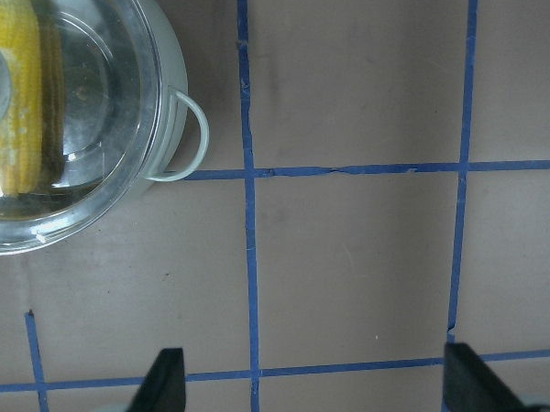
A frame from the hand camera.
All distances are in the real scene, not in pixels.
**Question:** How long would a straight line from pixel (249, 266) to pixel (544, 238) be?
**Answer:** The distance separating pixel (249, 266) and pixel (544, 238) is roughly 0.342 meters.

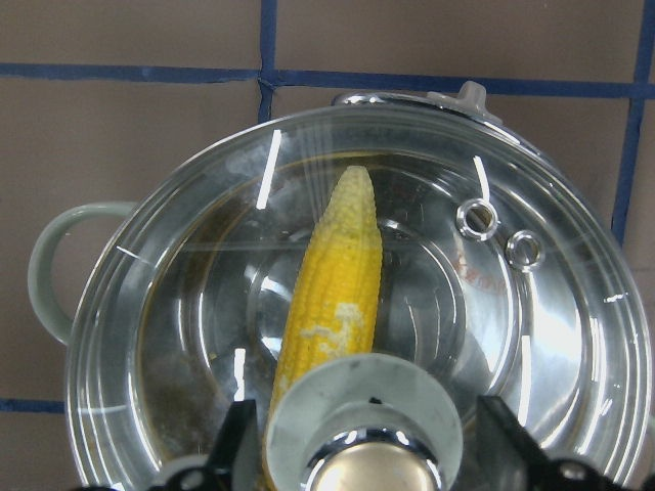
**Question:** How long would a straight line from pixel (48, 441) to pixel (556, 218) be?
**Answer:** The distance separating pixel (48, 441) and pixel (556, 218) is roughly 0.382 meters.

